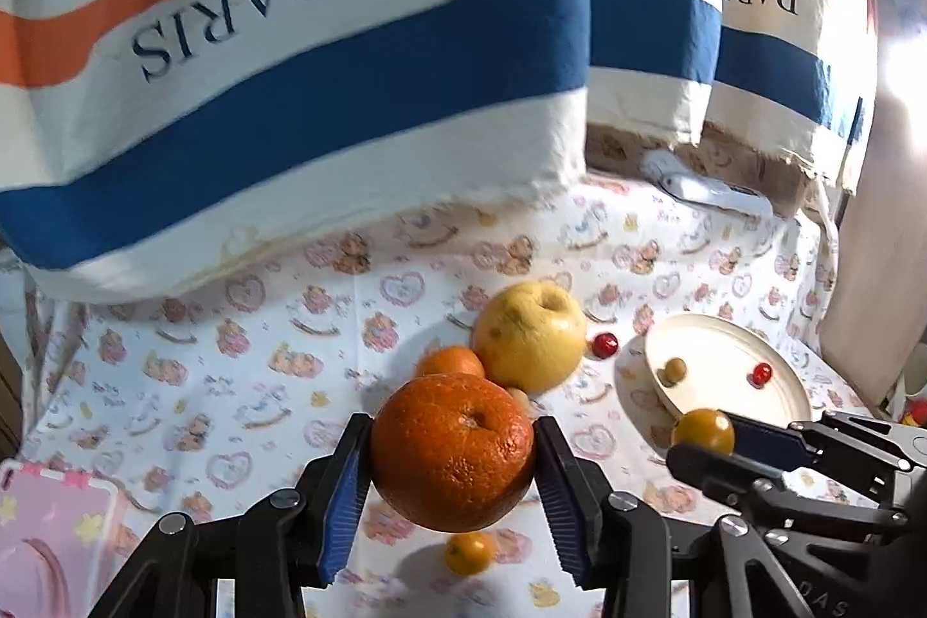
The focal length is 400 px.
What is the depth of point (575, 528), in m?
0.070
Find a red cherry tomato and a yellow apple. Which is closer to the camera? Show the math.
Red cherry tomato: pixel (764, 373), depth ≈ 30.2 cm
Yellow apple: pixel (531, 332), depth ≈ 27.0 cm
Compare the depths: 27.0 < 30.2
Answer: yellow apple
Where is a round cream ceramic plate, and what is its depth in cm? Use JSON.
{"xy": [717, 349], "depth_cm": 35.1}
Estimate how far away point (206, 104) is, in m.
0.171
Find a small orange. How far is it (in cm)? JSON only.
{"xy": [470, 552], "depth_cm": 18.0}
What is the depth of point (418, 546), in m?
0.203
